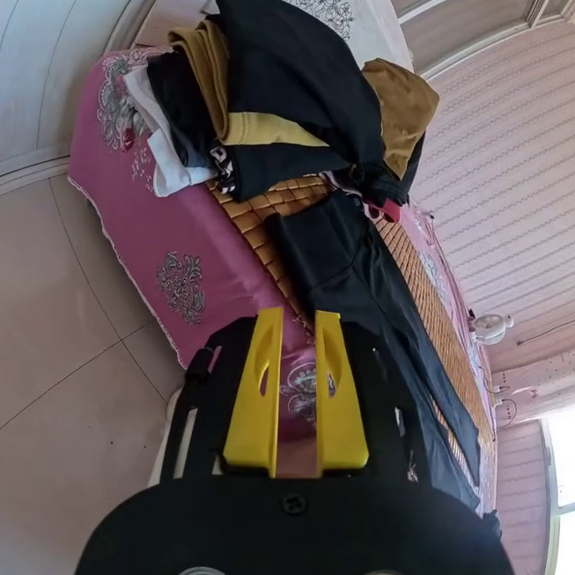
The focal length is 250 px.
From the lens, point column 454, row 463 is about 16.5in away.
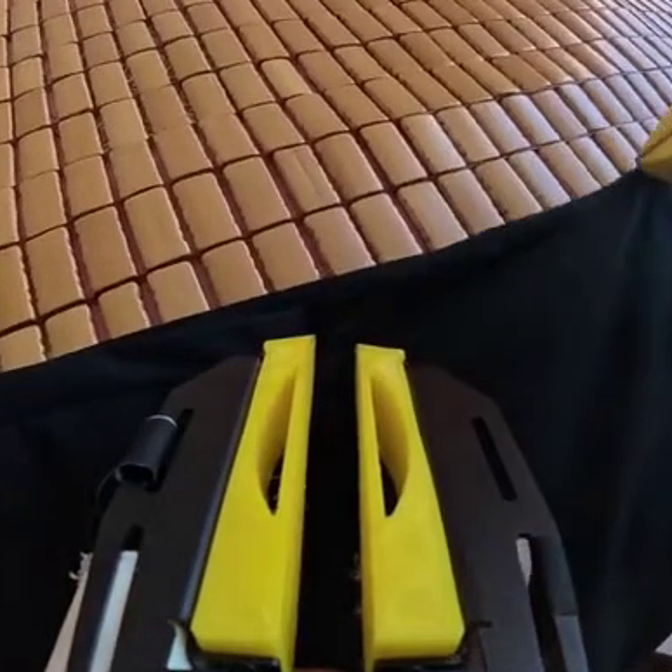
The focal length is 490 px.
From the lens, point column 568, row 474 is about 6.7in away.
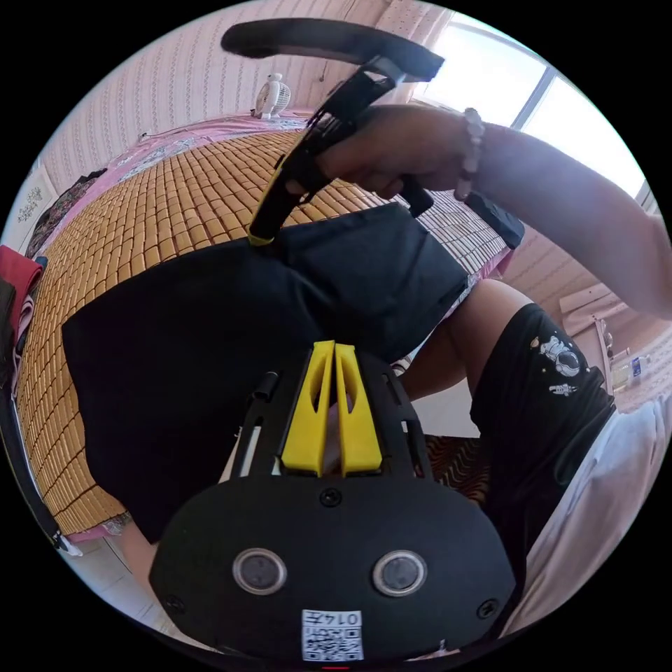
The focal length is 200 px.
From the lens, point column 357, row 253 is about 9.2in away.
